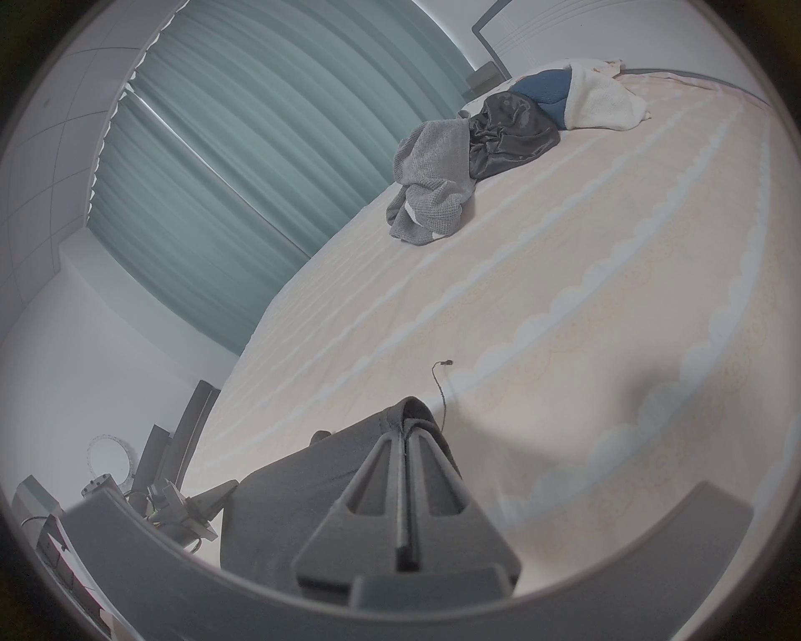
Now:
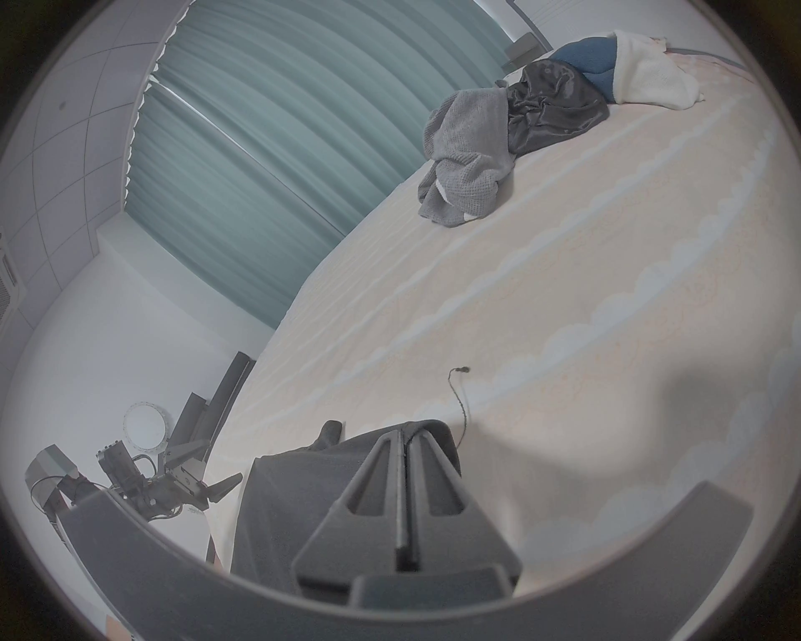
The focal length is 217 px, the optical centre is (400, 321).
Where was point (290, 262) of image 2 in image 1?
[254, 285]
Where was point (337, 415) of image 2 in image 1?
[325, 425]
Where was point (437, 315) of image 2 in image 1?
[416, 322]
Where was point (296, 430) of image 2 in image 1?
[281, 446]
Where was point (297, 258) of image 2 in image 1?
[261, 281]
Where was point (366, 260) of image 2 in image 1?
[336, 279]
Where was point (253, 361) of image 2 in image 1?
[217, 389]
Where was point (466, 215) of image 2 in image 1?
[434, 234]
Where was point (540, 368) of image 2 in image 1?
[512, 352]
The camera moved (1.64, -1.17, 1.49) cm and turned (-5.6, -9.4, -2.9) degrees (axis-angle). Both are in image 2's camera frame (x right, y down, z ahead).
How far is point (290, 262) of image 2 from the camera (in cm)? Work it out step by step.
Same point in image 1: (254, 285)
Lens distortion: too large to triangulate
Depth by eye ≈ 171.6 cm
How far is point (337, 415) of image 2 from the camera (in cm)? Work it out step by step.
Same point in image 1: (325, 425)
Lens distortion: too large to triangulate
Depth by eye ≈ 18.9 cm
